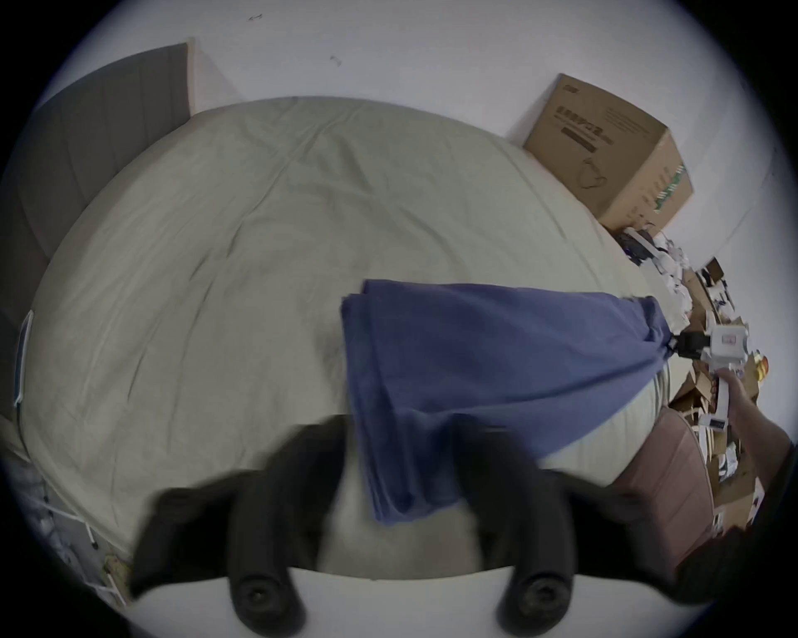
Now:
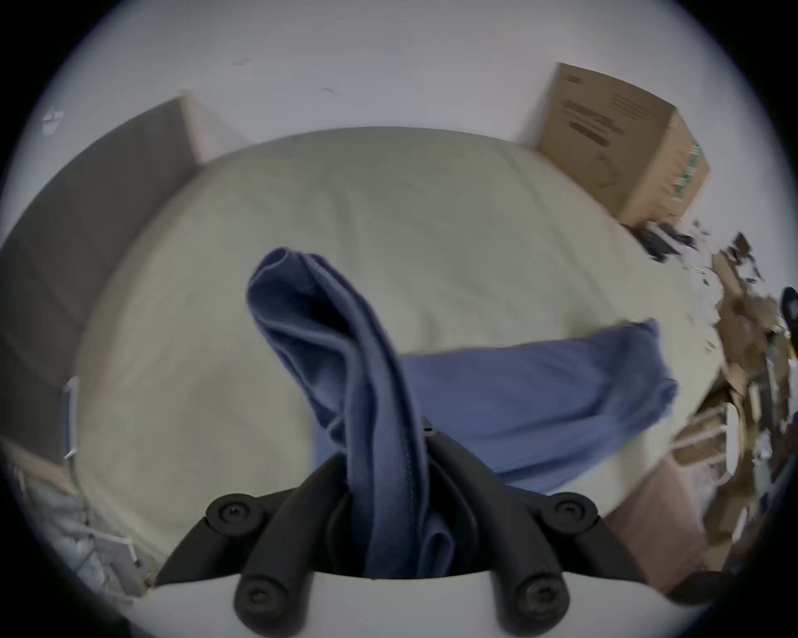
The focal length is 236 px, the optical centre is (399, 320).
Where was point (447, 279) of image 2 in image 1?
[456, 224]
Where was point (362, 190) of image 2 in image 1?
[367, 143]
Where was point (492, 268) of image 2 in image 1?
[495, 225]
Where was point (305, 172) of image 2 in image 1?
[307, 123]
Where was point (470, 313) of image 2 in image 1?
[481, 255]
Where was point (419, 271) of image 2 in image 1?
[430, 213]
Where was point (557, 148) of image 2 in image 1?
[546, 148]
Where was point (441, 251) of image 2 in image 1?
[448, 202]
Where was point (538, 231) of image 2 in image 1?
[531, 208]
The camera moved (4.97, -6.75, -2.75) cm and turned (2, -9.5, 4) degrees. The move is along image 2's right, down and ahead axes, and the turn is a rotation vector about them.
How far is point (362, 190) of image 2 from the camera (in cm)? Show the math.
In image 1: (367, 143)
Lens distortion: too large to triangulate
Depth: about 40.7 cm
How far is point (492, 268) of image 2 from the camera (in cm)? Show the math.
In image 1: (495, 225)
Lens distortion: too large to triangulate
Depth: about 32.1 cm
